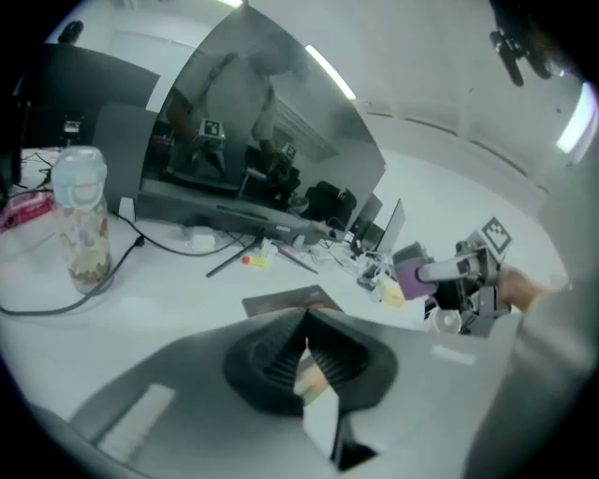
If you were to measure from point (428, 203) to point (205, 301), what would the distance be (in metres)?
2.995

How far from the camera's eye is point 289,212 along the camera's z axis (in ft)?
1.161

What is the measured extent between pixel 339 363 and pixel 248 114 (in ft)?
1.063

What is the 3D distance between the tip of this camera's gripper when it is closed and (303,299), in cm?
23.4

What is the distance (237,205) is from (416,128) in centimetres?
402.3

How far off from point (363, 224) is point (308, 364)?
92.3 centimetres

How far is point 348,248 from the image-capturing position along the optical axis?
97.0cm

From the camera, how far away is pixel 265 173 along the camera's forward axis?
262 millimetres

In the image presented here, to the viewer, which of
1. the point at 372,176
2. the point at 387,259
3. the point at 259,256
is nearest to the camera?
the point at 259,256

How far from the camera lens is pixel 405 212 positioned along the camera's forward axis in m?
2.173

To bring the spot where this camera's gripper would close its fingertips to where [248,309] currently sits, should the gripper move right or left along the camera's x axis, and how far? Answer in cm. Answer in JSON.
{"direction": "left", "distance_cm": 10.5}

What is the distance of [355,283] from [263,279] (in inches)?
15.29

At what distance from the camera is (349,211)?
50.5 cm

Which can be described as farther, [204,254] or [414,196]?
[414,196]

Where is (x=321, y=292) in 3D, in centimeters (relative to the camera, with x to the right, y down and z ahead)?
(5.4, 15.3, 38.6)

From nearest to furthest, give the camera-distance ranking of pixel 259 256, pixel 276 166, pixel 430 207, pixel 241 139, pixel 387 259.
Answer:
pixel 241 139
pixel 276 166
pixel 259 256
pixel 387 259
pixel 430 207

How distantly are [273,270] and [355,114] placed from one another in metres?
0.468

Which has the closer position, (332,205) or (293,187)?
(293,187)

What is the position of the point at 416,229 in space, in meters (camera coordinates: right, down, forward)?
(1.919, -0.156, 2.020)

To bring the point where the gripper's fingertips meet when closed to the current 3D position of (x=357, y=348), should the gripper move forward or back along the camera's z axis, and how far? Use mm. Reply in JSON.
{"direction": "back", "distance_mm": 54}

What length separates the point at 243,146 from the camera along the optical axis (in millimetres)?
210

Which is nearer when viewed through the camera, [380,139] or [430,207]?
[430,207]

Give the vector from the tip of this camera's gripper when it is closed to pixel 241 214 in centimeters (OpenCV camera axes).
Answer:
(-13.6, -10.4, 17.2)

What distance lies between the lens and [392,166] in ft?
7.967

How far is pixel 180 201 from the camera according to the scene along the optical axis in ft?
0.648

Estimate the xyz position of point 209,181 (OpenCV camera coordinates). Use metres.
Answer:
(-0.163, -0.100, 0.212)

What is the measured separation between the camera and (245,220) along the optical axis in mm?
293
